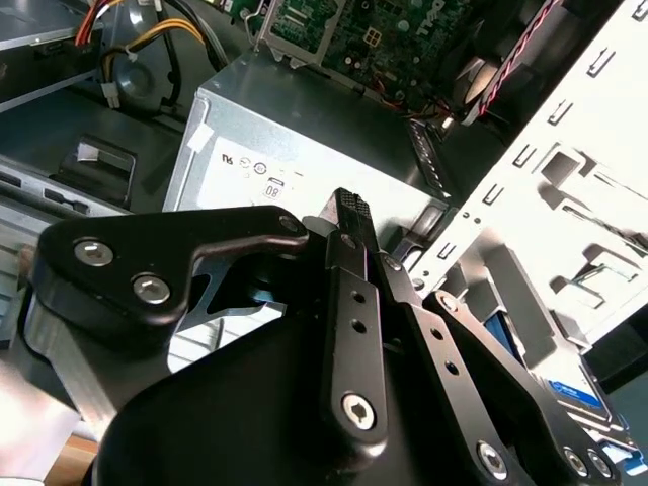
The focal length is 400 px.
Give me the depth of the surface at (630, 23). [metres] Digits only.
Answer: 0.148
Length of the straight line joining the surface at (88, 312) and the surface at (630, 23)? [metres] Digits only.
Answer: 0.198
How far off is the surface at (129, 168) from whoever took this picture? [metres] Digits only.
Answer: 0.211
